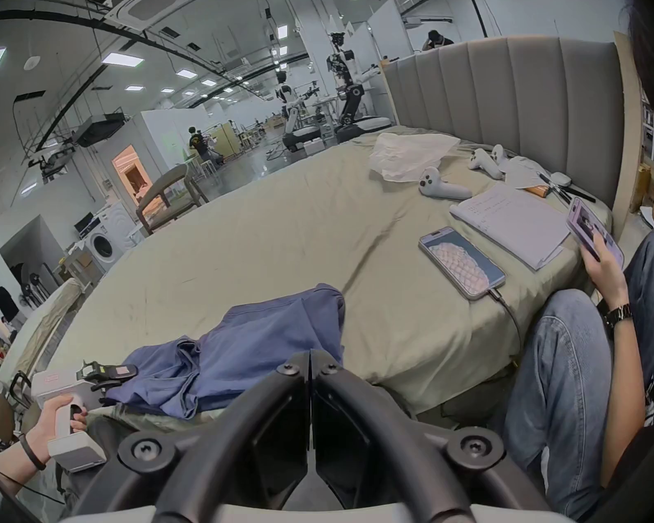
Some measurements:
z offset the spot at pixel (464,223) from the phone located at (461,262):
0.07 metres
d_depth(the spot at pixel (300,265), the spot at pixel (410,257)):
0.08 metres
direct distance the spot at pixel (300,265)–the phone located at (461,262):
0.29 metres
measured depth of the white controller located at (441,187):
0.46 metres
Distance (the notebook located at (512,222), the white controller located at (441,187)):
0.18 metres
